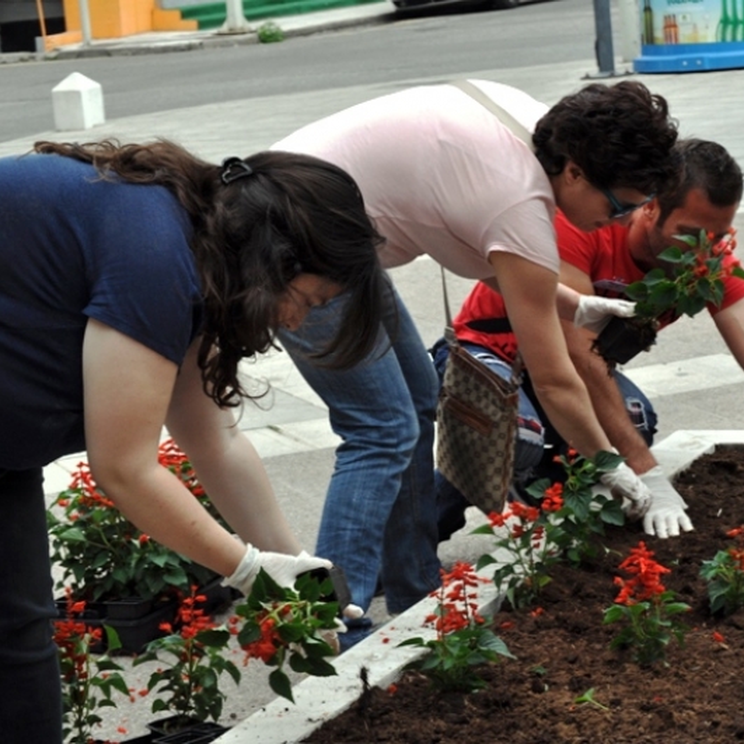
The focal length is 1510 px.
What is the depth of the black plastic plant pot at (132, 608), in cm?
387.5
